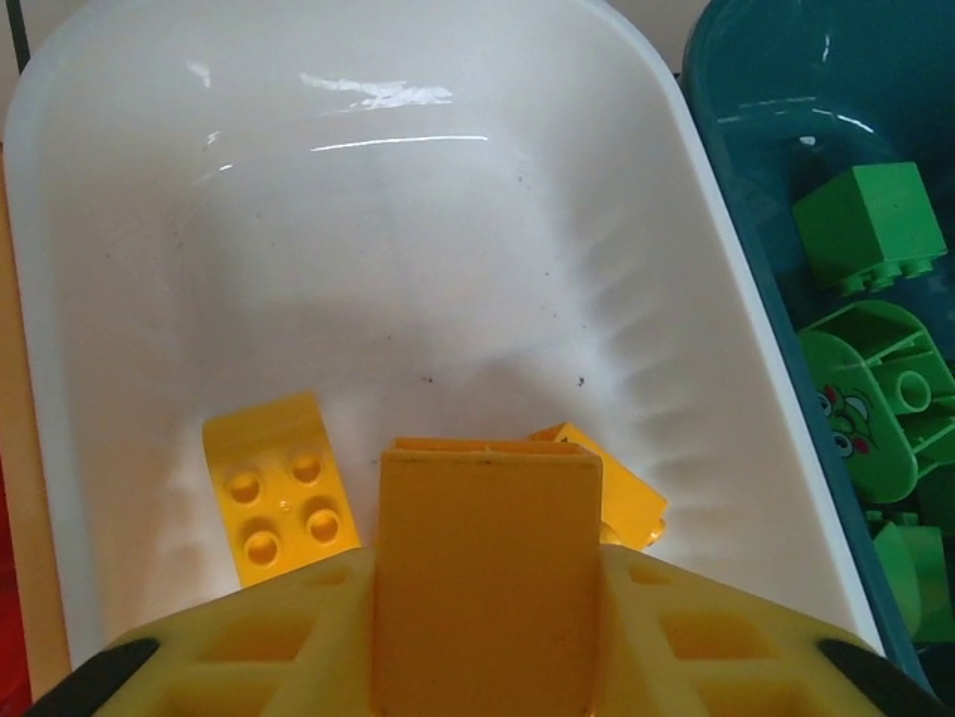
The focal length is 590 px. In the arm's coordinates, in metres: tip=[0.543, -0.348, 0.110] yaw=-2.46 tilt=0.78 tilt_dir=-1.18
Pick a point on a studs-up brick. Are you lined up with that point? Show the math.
Studs-up brick: at (276, 481)
Spot straight below the gripper: (483, 577)
Gap right in the picture ~ -0.035 m
Gap up in the picture ~ 0.020 m
Picture right, in the arm's axes = (cos(yaw), sin(yaw)) = (cos(-2.46), sin(-2.46)) = (-0.777, -0.630)
Picture up, in the arm's axes = (-sin(yaw), cos(yaw)) = (0.630, -0.777)
Move = gap right * picture right + gap up * picture up = -0.035 * (-0.777, -0.630) + 0.020 * (0.630, -0.777) = (0.040, 0.007) m
Target = tip + move = (0.543, -0.348) + (0.040, 0.007) = (0.583, -0.341) m
Length of the move = sqrt(0.040**2 + 0.007**2) = 0.041 m
Lined up (within 0.02 m)? 0.041 >= 0.02, so no
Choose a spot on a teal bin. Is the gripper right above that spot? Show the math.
Teal bin: at (808, 90)
Spot straight below the gripper: (483, 577)
Gap right in the picture ~ 0.159 m
Gap up in the picture ~ 0.180 m
Picture right, in the arm's axes = (cos(yaw), sin(yaw)) = (cos(-2.46), sin(-2.46)) = (-0.777, -0.630)
Picture up, in the arm's axes = (-sin(yaw), cos(yaw)) = (0.630, -0.777)
Move = gap right * picture right + gap up * picture up = 0.159 * (-0.777, -0.630) + 0.180 * (0.630, -0.777) = (-0.010, -0.240) m
Target = tip + move = (0.543, -0.348) + (-0.010, -0.240) = (0.533, -0.588) m
Length of the move = sqrt((-0.010)**2 + (-0.240)**2) = 0.240 m
Lined up (within 0.02 m)? 0.240 >= 0.02, so no
